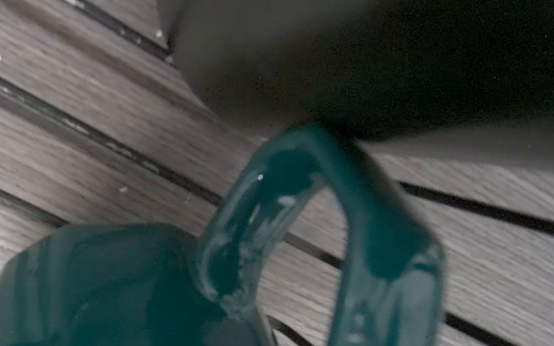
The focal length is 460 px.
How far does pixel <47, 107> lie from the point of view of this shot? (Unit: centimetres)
13.3 centimetres
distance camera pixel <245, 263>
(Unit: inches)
3.8 inches
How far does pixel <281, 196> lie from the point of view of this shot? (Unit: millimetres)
91 millimetres
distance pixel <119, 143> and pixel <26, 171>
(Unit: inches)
1.2 inches
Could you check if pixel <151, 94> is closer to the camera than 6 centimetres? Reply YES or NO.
NO
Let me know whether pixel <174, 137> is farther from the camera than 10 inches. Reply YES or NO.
NO
